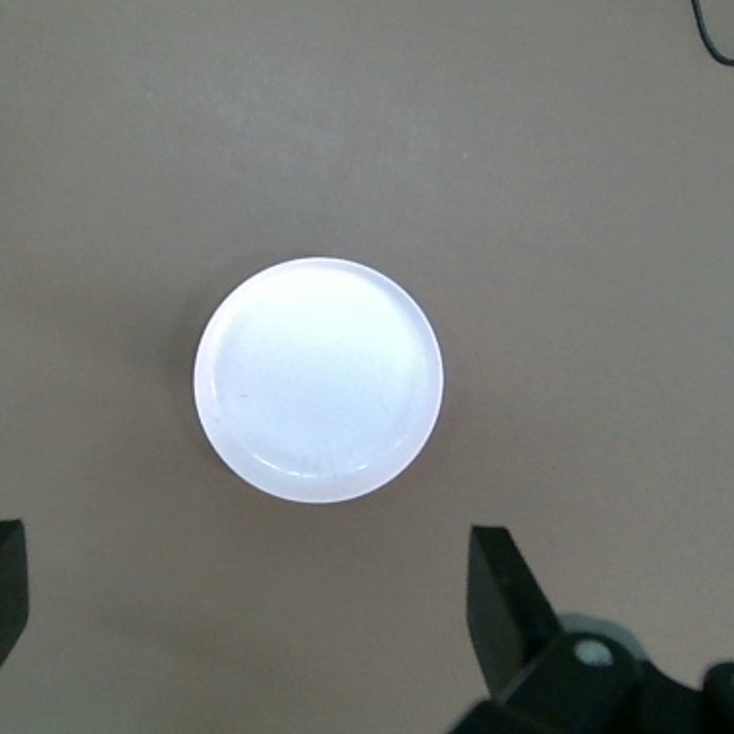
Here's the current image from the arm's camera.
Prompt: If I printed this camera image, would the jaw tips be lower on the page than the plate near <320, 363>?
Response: Yes.

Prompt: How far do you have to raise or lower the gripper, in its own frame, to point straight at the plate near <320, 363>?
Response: Down 5.7 cm.

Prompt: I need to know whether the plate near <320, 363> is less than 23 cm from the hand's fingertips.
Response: No.

